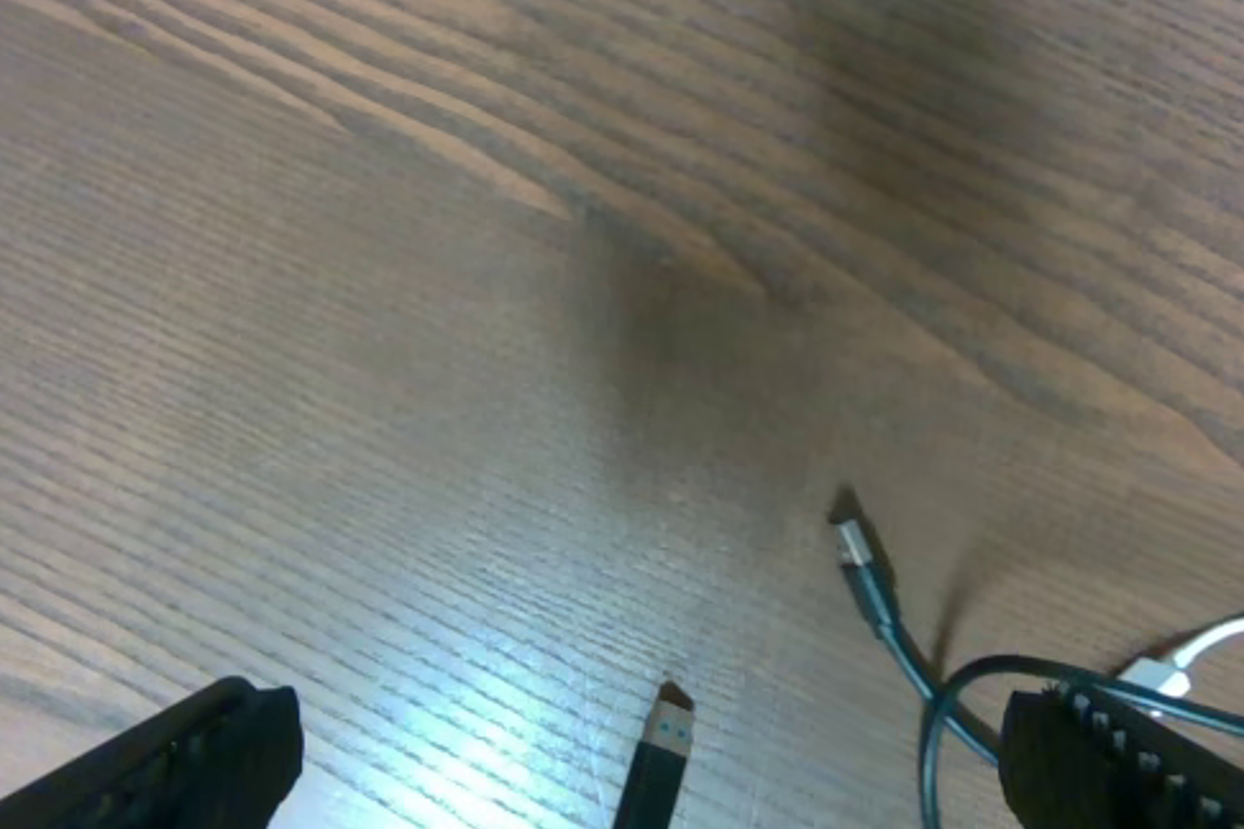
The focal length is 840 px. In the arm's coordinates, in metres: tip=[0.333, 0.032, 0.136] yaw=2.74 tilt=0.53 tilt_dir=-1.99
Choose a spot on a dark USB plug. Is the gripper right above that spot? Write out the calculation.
Dark USB plug: pixel (669, 725)
Where the gripper would land: (646, 591)
Offset right in the picture ≈ 0.007 m
Offset up in the picture ≈ -0.038 m
Picture right, in the arm's axes = (cos(yaw), sin(yaw)) = (cos(2.74), sin(2.74)) = (-0.920, 0.391)
Picture up, in the arm's axes = (-sin(yaw), cos(yaw)) = (-0.391, -0.920)
Move = offset right · picture right + offset up · picture up = 0.007 · (-0.920, 0.391) + (-0.038) · (-0.391, -0.920) = (0.008, 0.038) m
New position = tip + move = (0.333, 0.032) + (0.008, 0.038) = (0.341, 0.070) m
Length of the move = √(0.008² + 0.038²) = 0.039 m
Lined up (within 0.02 m)? 0.039 ≥ 0.02, so no
